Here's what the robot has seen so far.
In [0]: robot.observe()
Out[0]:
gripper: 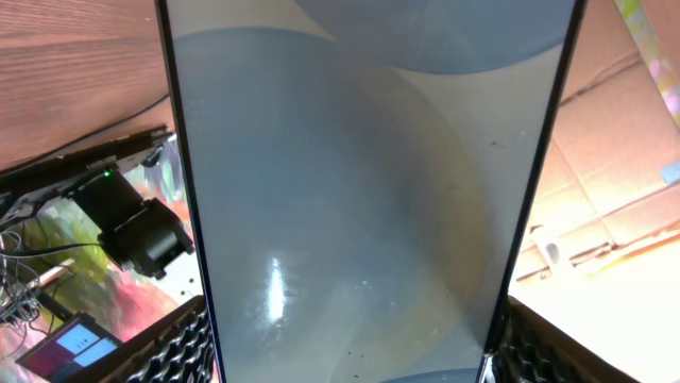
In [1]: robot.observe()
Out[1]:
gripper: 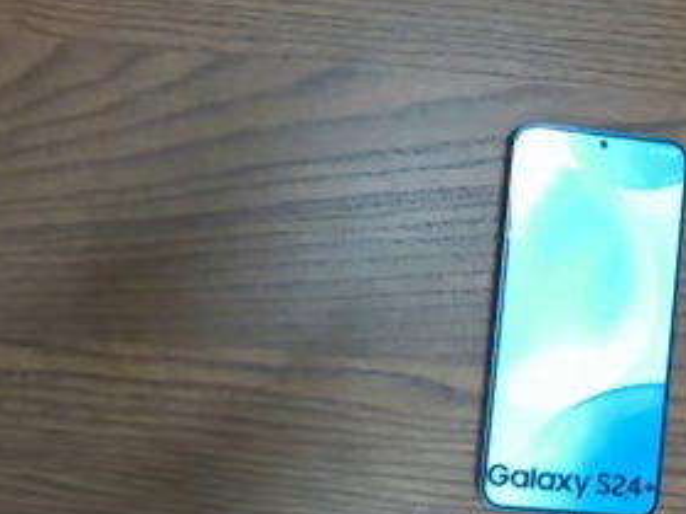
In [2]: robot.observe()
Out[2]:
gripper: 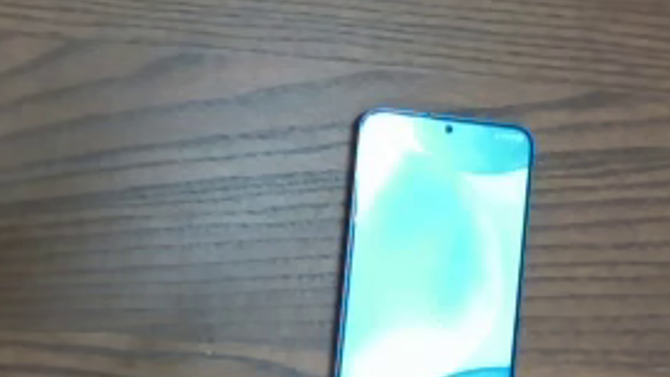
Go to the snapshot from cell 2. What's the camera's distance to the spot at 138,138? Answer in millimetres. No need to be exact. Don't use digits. three hundred nineteen millimetres
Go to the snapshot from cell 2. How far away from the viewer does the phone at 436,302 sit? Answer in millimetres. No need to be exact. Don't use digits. three hundred forty millimetres
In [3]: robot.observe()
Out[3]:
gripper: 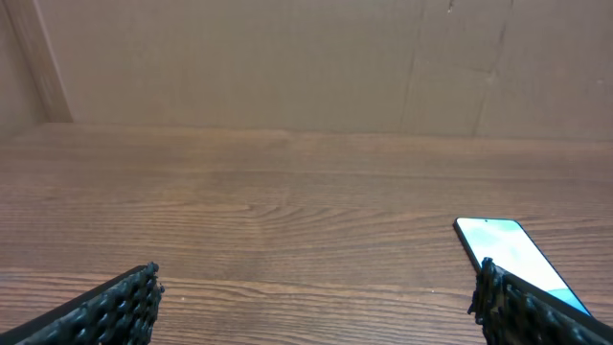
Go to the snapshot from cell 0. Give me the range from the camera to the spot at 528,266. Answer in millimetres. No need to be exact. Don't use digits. nine hundred forty-four millimetres
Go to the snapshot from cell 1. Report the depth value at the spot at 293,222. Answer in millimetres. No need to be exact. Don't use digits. three hundred twenty-six millimetres
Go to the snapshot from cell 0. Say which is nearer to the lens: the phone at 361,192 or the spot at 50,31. the phone at 361,192
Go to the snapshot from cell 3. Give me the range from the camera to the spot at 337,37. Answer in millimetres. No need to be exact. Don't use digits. five hundred thirty-eight millimetres
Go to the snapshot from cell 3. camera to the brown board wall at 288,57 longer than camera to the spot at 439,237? yep
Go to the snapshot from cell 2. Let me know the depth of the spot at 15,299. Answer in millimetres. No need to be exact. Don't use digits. three hundred one millimetres
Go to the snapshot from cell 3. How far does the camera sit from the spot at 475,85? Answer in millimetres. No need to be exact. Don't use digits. five hundred sixty-nine millimetres
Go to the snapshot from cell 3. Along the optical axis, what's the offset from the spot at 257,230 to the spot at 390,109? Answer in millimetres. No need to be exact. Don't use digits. two hundred thirty-five millimetres
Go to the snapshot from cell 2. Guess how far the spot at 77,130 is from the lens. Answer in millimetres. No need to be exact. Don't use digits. three hundred thirteen millimetres
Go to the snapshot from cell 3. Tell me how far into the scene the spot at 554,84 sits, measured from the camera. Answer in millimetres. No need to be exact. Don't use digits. five hundred sixty-two millimetres
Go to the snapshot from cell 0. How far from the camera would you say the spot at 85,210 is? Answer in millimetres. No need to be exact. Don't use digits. four hundred nine millimetres
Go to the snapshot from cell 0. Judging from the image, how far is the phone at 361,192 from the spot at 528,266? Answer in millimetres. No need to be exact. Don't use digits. one thousand twenty-five millimetres
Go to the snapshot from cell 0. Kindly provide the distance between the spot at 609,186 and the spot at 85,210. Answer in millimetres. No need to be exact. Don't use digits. one thousand thirty-seven millimetres
